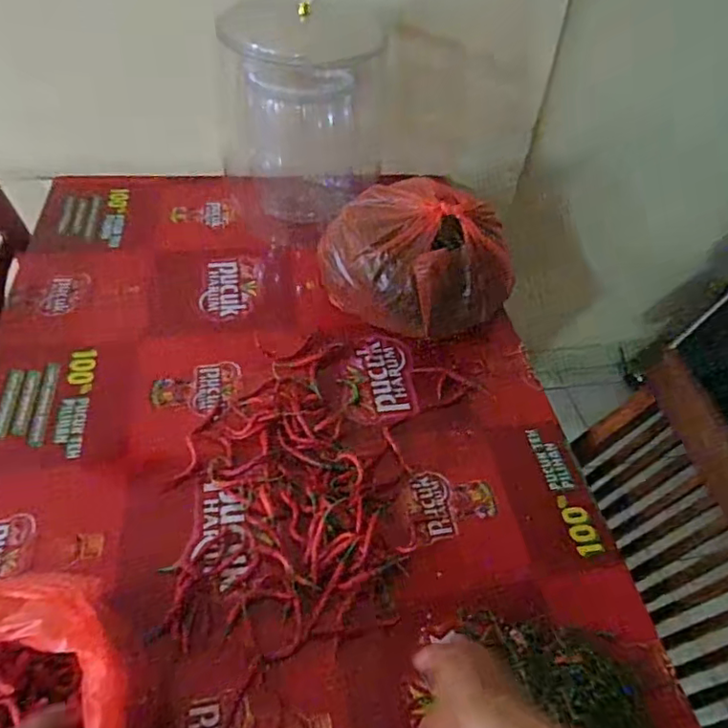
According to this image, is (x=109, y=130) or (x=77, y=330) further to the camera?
(x=109, y=130)

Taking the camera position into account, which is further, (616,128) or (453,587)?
(616,128)

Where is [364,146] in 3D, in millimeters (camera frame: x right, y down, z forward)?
(0, -420, 1093)

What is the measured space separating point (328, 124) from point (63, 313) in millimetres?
578

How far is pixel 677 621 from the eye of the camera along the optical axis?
70.6 centimetres

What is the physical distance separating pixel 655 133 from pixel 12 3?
4.840ft

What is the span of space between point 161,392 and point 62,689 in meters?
0.40

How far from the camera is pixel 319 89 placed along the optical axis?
3.112ft

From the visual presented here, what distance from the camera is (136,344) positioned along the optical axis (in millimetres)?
856

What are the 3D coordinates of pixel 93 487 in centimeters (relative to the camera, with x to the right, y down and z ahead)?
(-33.1, 15.1, 69.9)

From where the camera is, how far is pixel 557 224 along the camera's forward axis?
4.987ft

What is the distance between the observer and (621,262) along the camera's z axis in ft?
4.75

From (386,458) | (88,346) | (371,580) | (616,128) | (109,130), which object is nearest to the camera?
(371,580)

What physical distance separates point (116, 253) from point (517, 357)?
2.333 feet

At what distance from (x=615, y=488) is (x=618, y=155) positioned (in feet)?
2.74

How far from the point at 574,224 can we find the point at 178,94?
3.742ft

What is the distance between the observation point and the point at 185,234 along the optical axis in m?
1.04

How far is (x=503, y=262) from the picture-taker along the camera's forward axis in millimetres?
822

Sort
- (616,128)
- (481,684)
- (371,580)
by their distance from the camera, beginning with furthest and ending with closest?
(616,128) > (371,580) > (481,684)

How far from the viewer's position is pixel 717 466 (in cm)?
65.9

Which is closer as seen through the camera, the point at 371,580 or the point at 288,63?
the point at 371,580

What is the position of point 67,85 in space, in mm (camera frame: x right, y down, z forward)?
(-761, -715, 1459)

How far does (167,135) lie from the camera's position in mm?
1611
